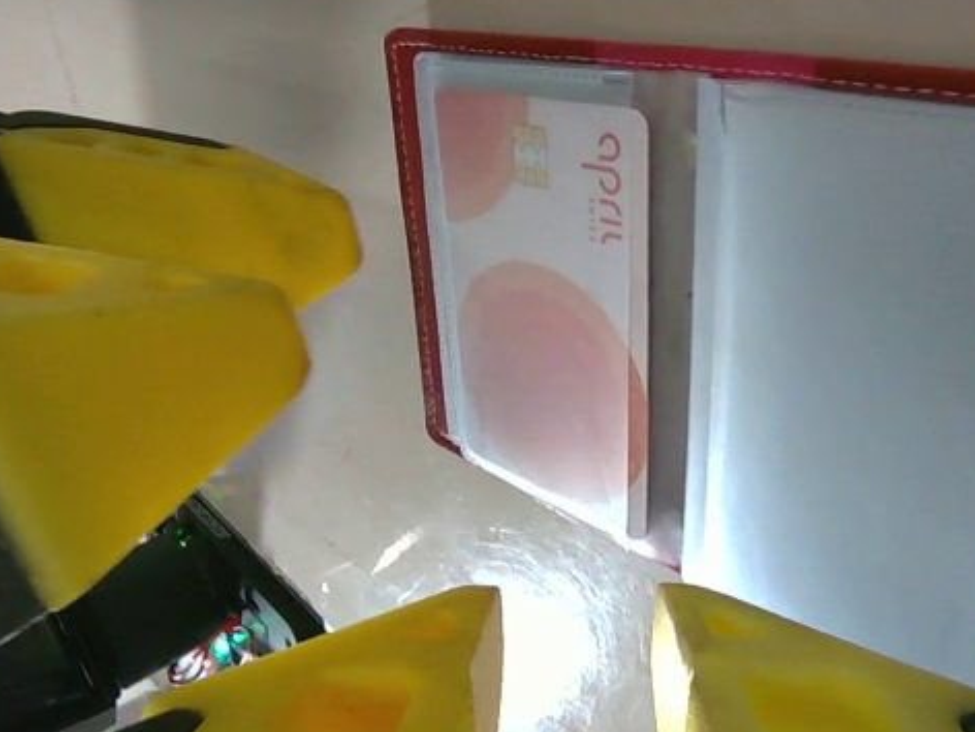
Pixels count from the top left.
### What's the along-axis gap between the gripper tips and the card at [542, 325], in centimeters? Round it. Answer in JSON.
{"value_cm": 8}

